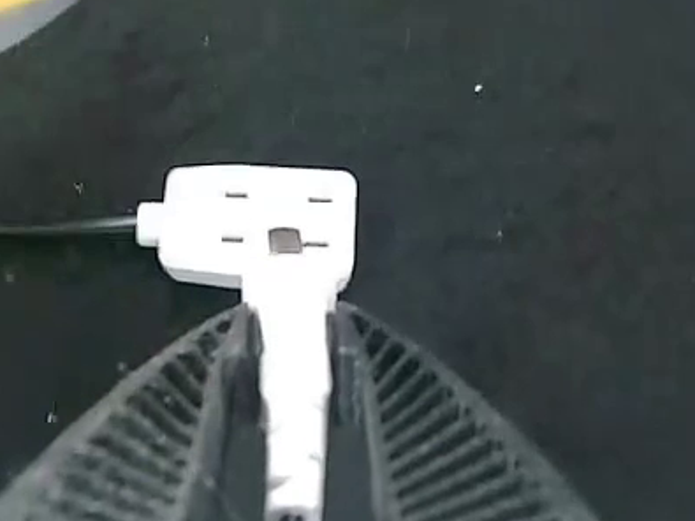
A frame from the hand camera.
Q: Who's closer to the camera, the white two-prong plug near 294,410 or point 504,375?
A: the white two-prong plug near 294,410
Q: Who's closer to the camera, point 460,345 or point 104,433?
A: point 104,433
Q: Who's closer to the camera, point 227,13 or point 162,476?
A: point 162,476
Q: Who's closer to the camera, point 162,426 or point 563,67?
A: point 162,426
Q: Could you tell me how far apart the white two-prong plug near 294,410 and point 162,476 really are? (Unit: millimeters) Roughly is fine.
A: about 35 mm
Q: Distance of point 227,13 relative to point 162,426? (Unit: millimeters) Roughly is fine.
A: about 164 mm
